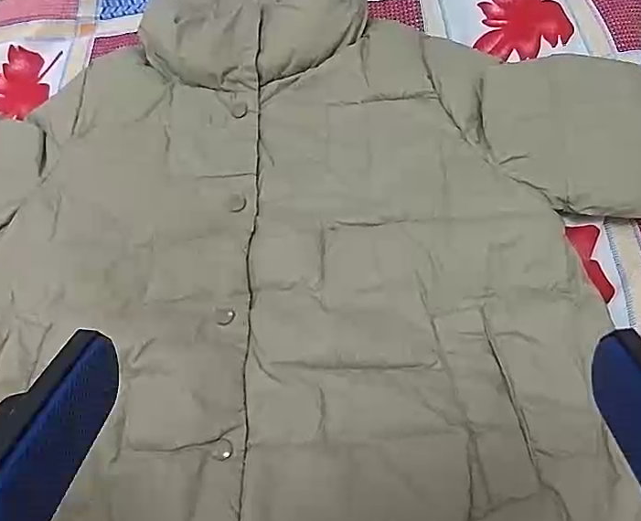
What's the range from the camera to point (474, 348) (centimetres)? Use a full sentence. -> Point (474, 348) has a depth from the camera of 39.4 cm.
What's the range from the camera to point (541, 124) (centimetres)? Use a full sentence. -> Point (541, 124) has a depth from the camera of 44.1 cm.
What's the range from the camera to point (327, 379) (centimetres)? Use a full sentence. -> Point (327, 379) has a depth from the camera of 39.5 cm.
What's the range from the camera to point (43, 125) (centimetres)? Use a full sentence. -> Point (43, 125) has a depth from the camera of 52.9 cm.
